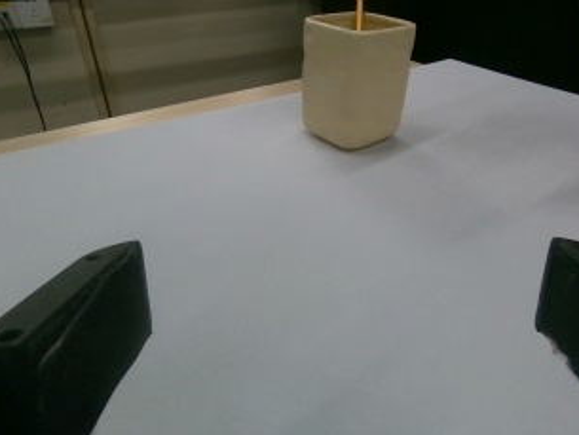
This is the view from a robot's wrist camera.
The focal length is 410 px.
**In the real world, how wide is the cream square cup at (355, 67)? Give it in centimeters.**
Close to 9.9 centimeters.

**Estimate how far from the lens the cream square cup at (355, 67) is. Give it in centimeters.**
35.3 centimeters or so.

